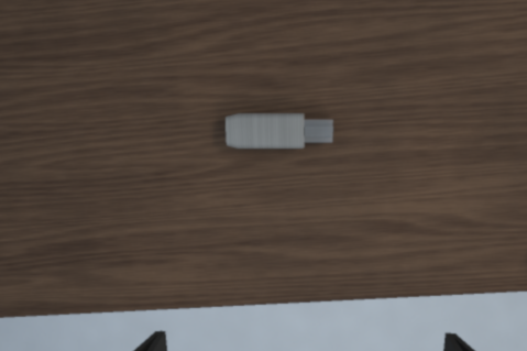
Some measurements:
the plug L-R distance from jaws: 15 mm to the left
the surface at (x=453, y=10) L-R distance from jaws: 73 mm to the right
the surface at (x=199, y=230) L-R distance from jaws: 60 mm to the left
